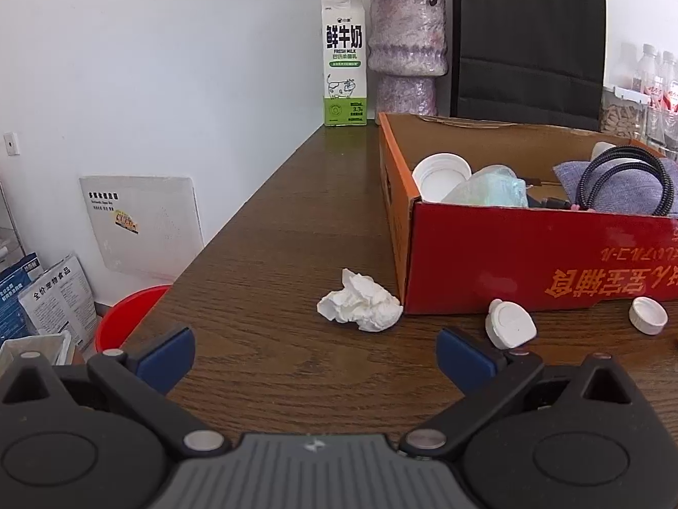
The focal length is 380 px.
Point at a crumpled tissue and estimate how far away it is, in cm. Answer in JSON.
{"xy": [360, 302], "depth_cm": 20.0}
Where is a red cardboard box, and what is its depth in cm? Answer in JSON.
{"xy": [547, 251], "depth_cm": 17.7}
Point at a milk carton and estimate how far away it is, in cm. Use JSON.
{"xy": [344, 57], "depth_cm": 57.4}
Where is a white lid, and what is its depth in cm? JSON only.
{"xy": [510, 329], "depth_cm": 17.9}
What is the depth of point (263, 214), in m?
0.339
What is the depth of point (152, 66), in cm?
76.3
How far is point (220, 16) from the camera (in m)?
0.675
